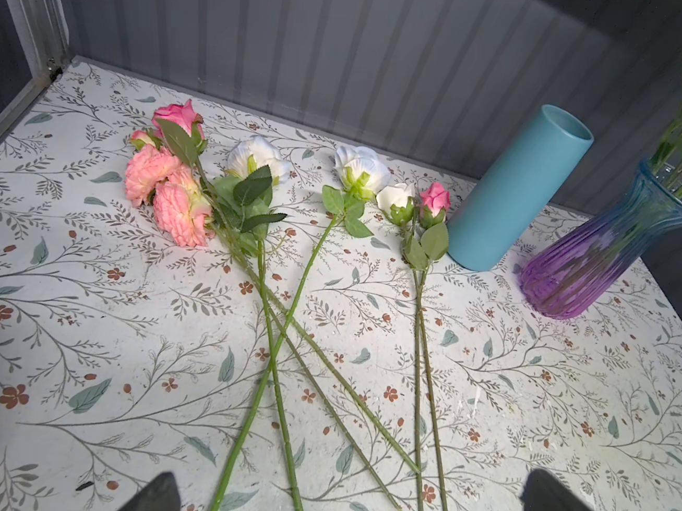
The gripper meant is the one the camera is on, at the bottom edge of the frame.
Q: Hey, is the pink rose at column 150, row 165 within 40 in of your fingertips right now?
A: Yes.
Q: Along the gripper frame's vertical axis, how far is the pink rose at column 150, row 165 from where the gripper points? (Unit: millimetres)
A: 32 up
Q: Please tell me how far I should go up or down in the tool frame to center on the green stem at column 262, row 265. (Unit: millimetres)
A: 64 down
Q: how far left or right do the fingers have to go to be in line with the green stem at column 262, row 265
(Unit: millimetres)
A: 95 to the left
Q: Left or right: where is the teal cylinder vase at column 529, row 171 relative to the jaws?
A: right
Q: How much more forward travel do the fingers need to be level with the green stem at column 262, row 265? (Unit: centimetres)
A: 30.2
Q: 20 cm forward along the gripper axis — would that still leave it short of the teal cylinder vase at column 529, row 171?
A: Yes.
